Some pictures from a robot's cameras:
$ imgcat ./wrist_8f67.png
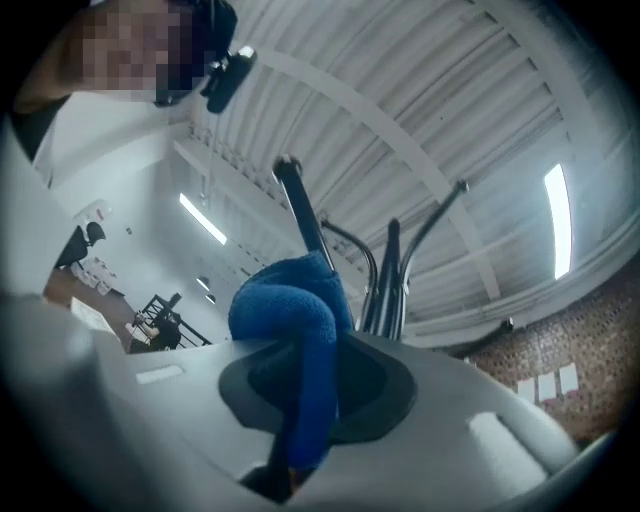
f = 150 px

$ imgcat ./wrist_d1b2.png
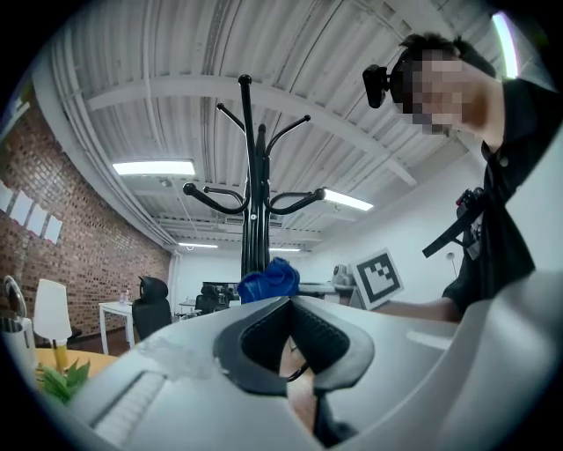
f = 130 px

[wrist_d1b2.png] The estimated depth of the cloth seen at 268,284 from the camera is 0.18 m.
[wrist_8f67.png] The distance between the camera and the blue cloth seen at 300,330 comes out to 0.09 m.
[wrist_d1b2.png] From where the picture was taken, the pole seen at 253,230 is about 0.22 m away.
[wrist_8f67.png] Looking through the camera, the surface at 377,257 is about 2.00 m away.
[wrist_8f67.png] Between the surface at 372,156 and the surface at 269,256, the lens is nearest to the surface at 372,156.
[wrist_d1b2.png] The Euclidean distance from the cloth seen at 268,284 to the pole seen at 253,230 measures 0.09 m.
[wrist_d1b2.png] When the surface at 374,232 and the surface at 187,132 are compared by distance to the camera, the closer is the surface at 187,132.
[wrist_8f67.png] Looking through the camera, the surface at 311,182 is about 1.66 m away.
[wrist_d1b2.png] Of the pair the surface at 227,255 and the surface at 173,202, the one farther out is the surface at 227,255.
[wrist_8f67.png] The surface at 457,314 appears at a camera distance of 1.61 m.
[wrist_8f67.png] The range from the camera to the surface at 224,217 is 2.87 m.
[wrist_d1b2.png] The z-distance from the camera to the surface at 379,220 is 2.78 m.
